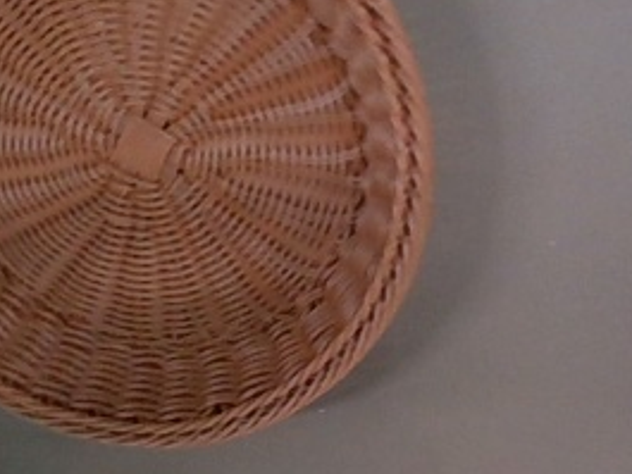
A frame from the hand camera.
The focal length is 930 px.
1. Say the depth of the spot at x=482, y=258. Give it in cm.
It's 48.4 cm away.
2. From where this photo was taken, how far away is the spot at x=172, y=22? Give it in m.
0.476 m from the camera.
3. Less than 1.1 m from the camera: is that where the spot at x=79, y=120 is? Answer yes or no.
Yes
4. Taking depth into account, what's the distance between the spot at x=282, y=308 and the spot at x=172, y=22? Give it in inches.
The distance is about 6.0 in.
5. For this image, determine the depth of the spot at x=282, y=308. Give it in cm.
The camera is 49.4 cm from the spot at x=282, y=308.
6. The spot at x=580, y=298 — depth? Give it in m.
Approximately 0.479 m.
